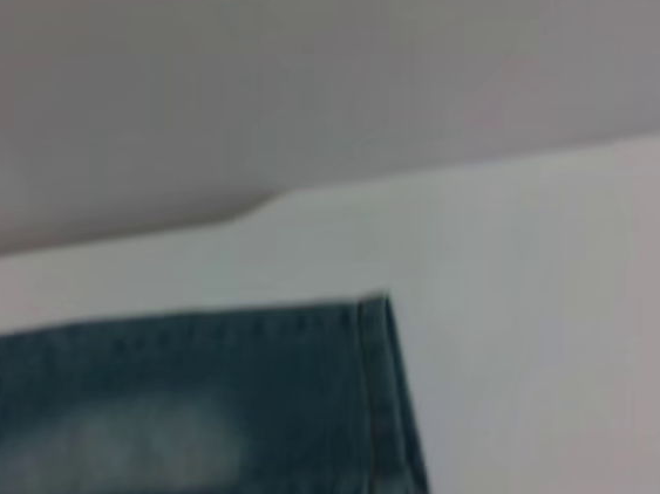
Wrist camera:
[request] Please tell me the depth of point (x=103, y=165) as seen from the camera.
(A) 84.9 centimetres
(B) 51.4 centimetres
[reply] B
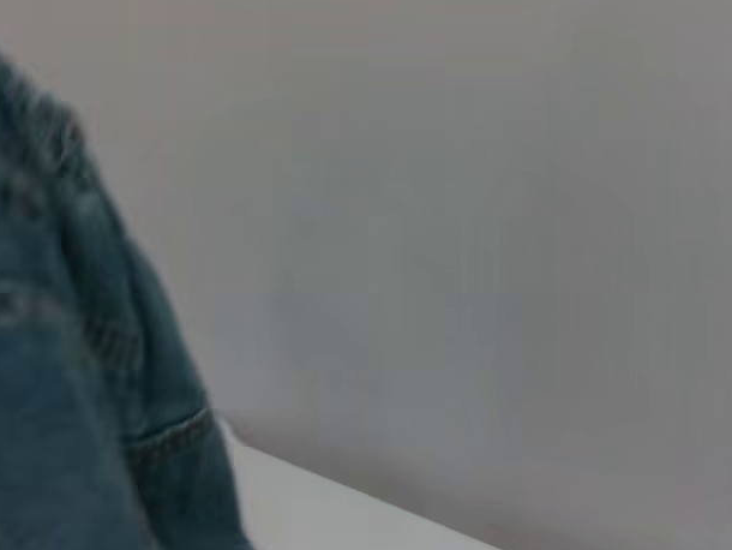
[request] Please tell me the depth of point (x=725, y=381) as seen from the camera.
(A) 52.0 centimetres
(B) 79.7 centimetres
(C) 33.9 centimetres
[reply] C
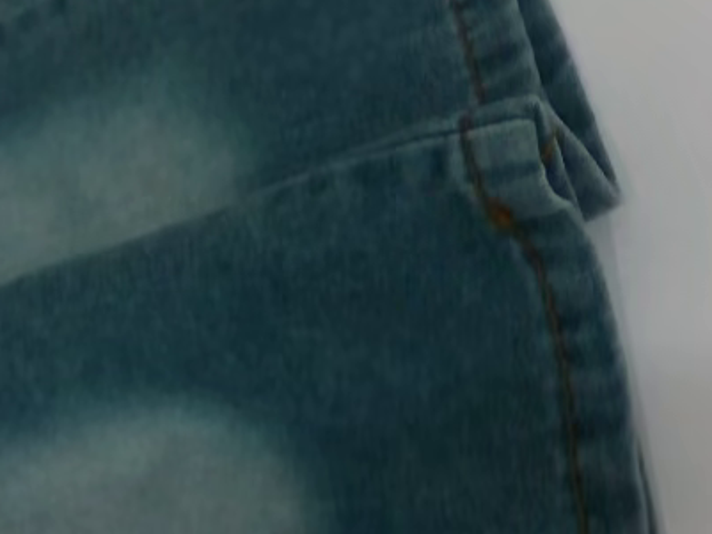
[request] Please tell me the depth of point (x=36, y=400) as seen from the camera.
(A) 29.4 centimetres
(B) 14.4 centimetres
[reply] A
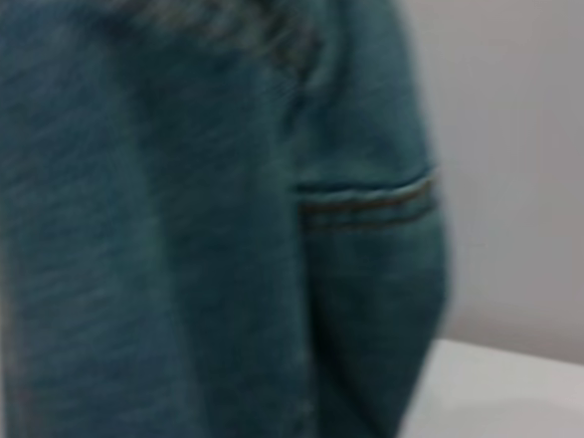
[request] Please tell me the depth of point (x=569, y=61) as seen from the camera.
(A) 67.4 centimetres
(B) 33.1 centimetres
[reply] B
